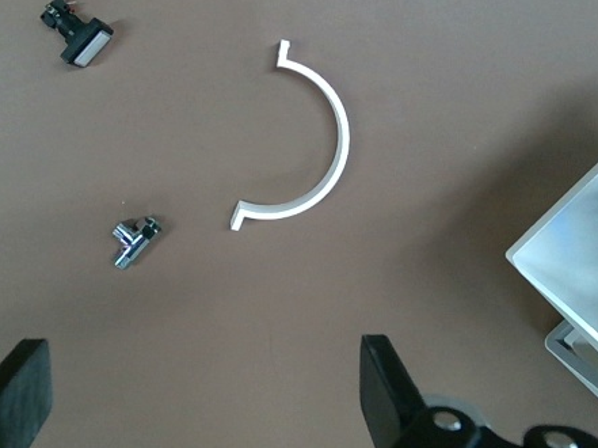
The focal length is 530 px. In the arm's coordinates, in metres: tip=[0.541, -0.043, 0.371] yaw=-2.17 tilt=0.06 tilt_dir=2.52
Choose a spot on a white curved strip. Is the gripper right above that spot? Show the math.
White curved strip: at (247, 211)
Spot straight below the gripper: (231, 158)
Error right in the picture ≈ 0.014 m
Error up in the picture ≈ -0.051 m
Picture right, in the arm's axes = (cos(yaw), sin(yaw)) = (cos(-2.17), sin(-2.17)) = (-0.564, -0.826)
Picture up, in the arm's axes = (-sin(yaw), cos(yaw)) = (0.826, -0.564)
Move = error right × picture right + error up × picture up = 0.014 × (-0.564, -0.826) + (-0.051) × (0.826, -0.564) = (-0.050, 0.017) m
New position = tip + move = (0.541, -0.043) + (-0.050, 0.017) = (0.491, -0.026) m
Length of the move = √((-0.050)² + 0.017²) = 0.053 m
Lined up (within 0.02 m)? 0.053 ≥ 0.02, so no
